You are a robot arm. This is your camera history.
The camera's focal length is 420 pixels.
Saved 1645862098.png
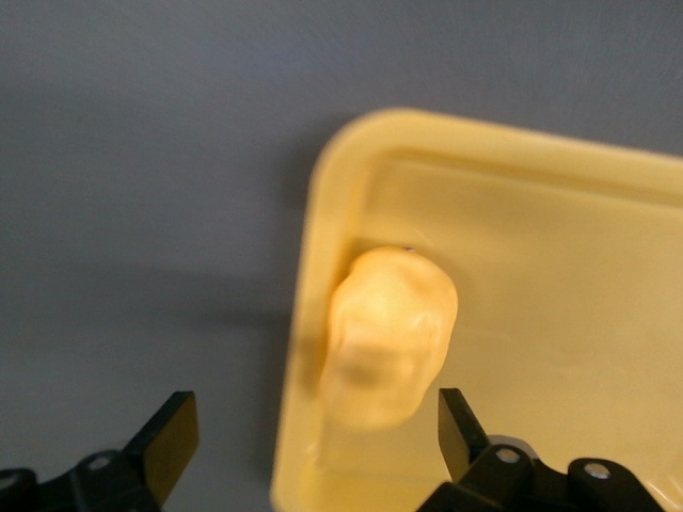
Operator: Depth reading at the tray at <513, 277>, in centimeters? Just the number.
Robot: 21.8
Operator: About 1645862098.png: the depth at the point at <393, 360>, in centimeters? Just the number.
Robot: 17.8
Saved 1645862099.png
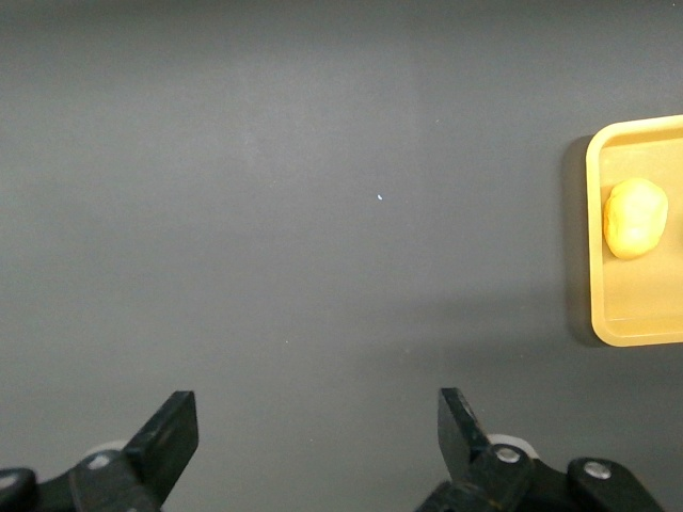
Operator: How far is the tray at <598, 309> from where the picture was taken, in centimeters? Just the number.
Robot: 49.6
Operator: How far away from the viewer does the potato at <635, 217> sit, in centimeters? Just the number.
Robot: 44.4
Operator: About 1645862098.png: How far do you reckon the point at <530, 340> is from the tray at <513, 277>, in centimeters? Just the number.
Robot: 4.4
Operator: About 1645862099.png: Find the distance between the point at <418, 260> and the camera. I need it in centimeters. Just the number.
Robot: 52.5
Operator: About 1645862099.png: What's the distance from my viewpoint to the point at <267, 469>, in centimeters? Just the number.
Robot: 57.8
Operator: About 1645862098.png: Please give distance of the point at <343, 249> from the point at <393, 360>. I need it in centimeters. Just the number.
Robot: 5.7
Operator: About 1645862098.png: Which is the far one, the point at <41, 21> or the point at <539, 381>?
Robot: point at <539, 381>
